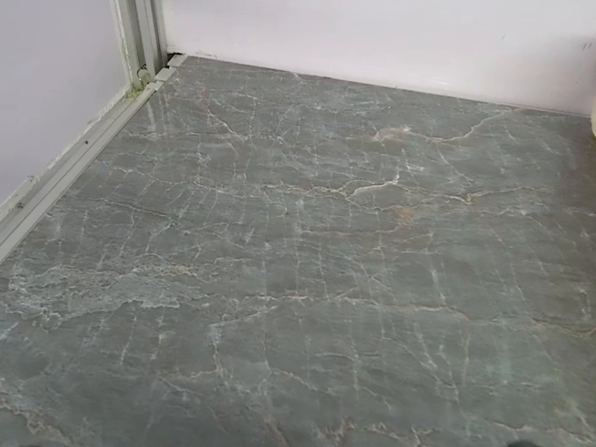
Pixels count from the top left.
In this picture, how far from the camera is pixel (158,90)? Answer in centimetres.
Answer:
39.4 centimetres.
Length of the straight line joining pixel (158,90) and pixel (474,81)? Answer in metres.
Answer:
0.290 metres.
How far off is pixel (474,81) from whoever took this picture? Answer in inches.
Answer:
17.2 inches.
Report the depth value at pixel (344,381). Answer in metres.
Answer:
0.219 metres.
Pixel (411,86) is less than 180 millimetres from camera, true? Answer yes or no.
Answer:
No.
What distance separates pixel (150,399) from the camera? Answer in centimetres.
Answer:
20.6 centimetres.
